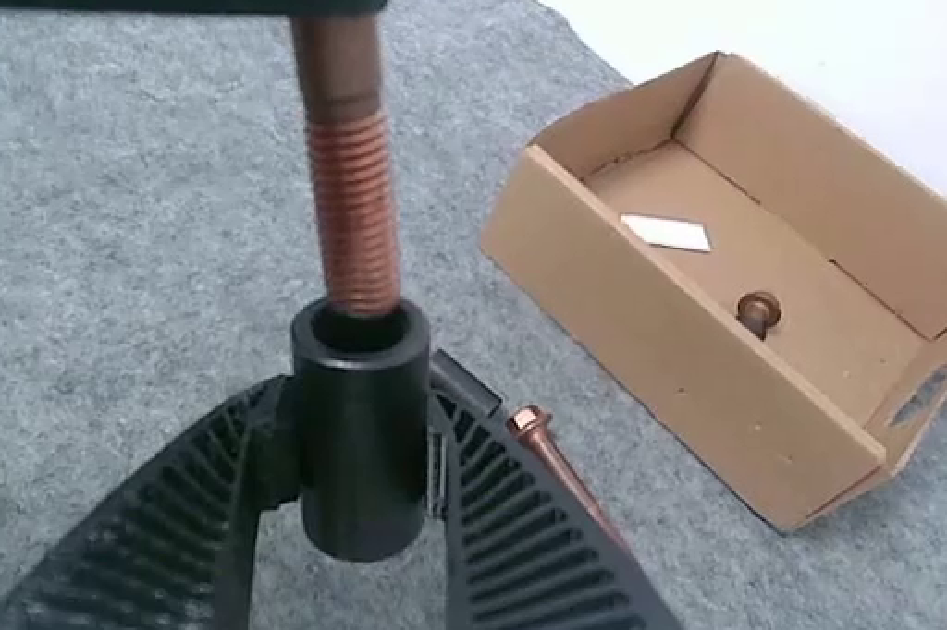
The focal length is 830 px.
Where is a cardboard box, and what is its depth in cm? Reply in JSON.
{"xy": [805, 416], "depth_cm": 31.4}
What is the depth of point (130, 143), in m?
0.397
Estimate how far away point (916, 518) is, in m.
0.374
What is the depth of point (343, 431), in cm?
11.7
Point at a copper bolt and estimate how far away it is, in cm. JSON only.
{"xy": [529, 422], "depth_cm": 33.3}
